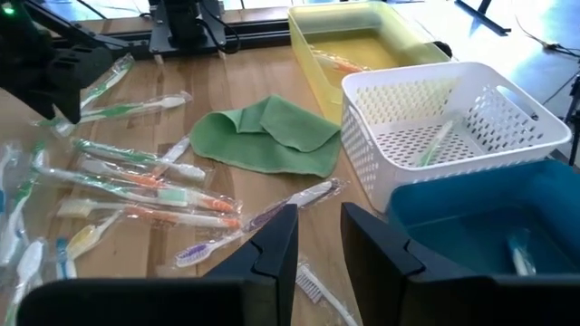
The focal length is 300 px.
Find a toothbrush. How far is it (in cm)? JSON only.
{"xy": [196, 254], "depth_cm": 26.5}
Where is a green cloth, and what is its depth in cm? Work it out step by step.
Position in the image: (268, 137)
Edge pixels: (202, 117), (338, 151)
Size in pixels = √((338 − 202)² + (151 − 117)²) = 140 px
True size ≈ 17.1 cm
Distance from the camera = focal length × true size / size in pixels = 300 × 17.1 / 140 = 36.6 cm
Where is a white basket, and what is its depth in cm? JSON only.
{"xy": [401, 100], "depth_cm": 36.6}
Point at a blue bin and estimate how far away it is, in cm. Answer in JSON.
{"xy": [459, 213], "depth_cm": 30.4}
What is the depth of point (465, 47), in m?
2.30
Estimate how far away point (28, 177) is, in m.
0.32
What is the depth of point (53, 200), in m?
0.31
